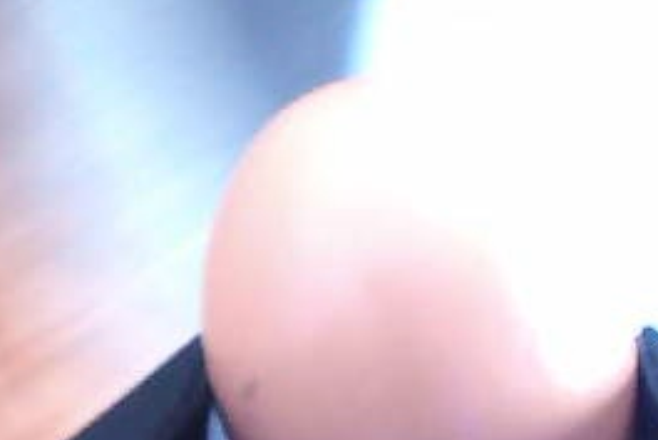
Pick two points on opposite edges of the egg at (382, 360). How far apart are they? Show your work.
True size: about 3.9 cm
Edges: (228, 429), (577, 274)
Size in the image = sqrt((577 - 228)^2 + (429 - 274)^2) = 382 px
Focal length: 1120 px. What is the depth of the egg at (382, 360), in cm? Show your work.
Distance from the camera = focal length * true size / size in the image = 1120 * 3.9 / 382 = 11.4 cm
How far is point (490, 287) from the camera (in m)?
0.107
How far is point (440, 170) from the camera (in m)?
0.112
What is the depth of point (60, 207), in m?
0.229
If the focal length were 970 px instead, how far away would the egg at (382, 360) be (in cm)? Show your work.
Distance from the camera = focal length * true size / size in the image = 970 * 3.9 / 382 = 9.9 cm
